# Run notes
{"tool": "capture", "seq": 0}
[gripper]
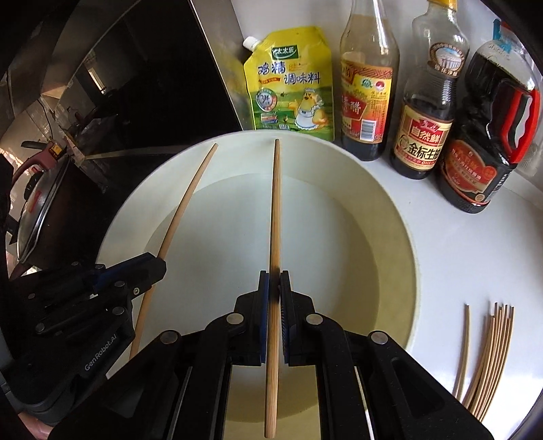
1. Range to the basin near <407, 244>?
115 mm.
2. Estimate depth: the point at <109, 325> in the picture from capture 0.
66 mm.
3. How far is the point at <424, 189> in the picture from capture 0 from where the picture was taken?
215 mm.
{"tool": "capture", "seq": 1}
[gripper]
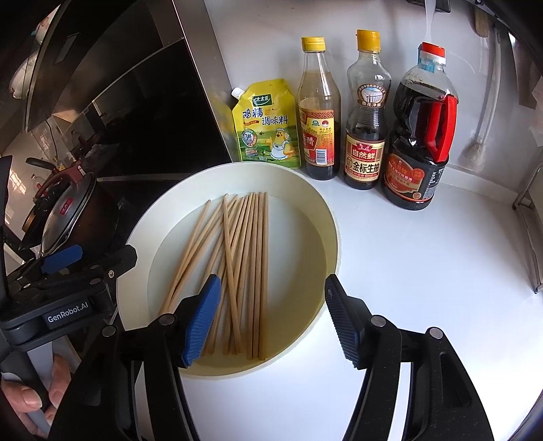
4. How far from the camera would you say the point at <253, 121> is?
353 mm.
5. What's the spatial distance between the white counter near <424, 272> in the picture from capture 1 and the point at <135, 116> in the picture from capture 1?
612 mm.
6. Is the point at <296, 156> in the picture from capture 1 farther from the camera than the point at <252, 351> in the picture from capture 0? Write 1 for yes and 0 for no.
1
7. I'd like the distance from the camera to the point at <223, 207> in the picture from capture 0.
228 mm.
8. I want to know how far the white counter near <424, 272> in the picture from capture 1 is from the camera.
230 mm.
